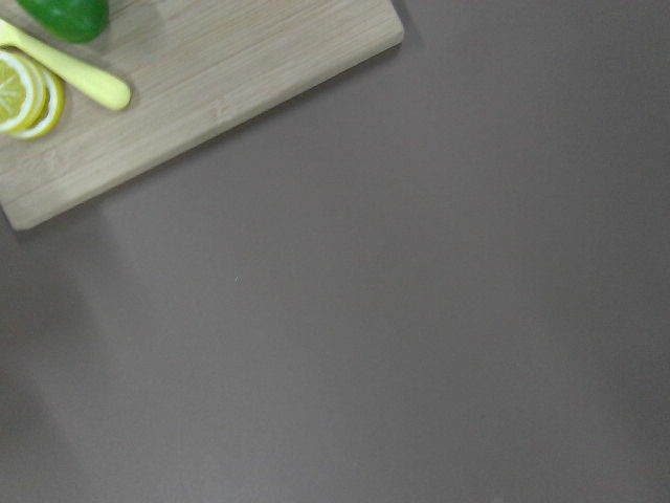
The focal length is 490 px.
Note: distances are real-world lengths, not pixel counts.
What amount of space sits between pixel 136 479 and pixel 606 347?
378mm

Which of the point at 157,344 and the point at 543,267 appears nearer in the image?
the point at 543,267

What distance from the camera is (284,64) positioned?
0.345 meters

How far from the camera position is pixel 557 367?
0.363 m

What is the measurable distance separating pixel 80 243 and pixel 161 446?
173 mm

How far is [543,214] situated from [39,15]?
37.0cm

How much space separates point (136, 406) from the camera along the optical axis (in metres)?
0.386

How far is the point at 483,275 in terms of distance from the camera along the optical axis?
0.362 metres

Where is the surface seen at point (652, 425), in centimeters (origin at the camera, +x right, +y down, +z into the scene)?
(23.8, 12.9, 36.3)

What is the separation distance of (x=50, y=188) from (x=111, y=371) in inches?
5.82

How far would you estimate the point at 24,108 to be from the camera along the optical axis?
34.0cm

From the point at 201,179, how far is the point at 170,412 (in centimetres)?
18.4

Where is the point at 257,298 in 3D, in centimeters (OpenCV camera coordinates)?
(-6.0, 3.4, 37.4)

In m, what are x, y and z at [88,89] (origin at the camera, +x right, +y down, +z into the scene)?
(-0.175, -0.117, 0.345)

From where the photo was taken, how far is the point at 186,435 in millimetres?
385

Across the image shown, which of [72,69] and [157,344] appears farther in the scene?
[157,344]

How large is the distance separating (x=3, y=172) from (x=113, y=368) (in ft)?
0.554

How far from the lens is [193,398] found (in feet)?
1.255

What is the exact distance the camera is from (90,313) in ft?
1.254

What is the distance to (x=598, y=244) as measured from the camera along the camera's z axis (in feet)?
1.157

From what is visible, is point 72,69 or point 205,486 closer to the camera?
point 72,69
